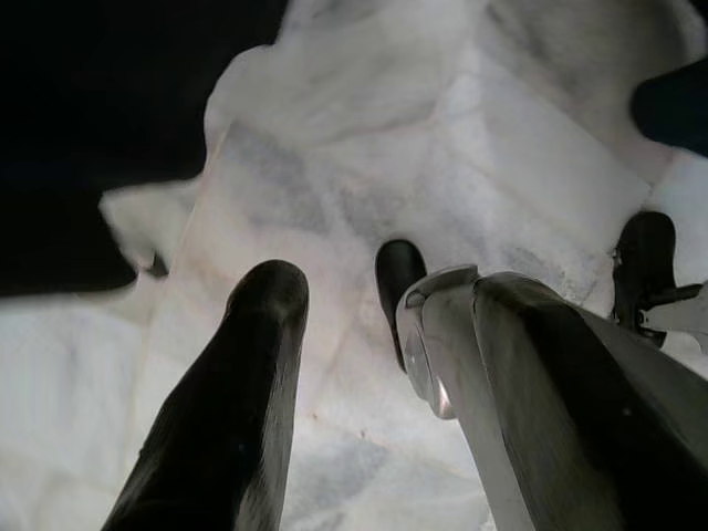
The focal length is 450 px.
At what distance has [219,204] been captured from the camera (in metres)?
0.632

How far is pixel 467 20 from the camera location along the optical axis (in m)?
0.583

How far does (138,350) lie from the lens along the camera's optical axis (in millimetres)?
674

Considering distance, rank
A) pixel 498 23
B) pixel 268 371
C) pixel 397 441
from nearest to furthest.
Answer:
pixel 268 371, pixel 498 23, pixel 397 441

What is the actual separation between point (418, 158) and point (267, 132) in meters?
0.210

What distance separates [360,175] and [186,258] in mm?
276

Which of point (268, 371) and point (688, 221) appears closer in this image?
point (268, 371)

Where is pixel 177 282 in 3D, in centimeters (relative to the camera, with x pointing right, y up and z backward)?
(-26.3, -2.4, -65.3)

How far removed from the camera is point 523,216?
614mm

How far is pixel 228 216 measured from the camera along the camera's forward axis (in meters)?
0.634

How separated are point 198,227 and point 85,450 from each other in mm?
412

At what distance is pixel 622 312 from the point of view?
60.2 centimetres

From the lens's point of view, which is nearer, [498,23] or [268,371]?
[268,371]

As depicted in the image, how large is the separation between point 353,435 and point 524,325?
0.647 meters

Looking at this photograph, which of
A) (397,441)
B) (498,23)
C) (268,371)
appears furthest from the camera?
(397,441)

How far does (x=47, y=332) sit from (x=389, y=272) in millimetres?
530

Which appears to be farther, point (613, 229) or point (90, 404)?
point (90, 404)

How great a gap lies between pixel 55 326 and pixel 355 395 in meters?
0.466

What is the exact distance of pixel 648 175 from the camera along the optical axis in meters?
0.599

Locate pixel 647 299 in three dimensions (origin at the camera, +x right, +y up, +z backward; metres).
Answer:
(0.367, -0.041, -0.566)

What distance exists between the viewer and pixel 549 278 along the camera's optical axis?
62.4cm

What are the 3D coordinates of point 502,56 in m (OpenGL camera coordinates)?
(0.190, 0.276, -0.588)

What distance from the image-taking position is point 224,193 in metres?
0.629
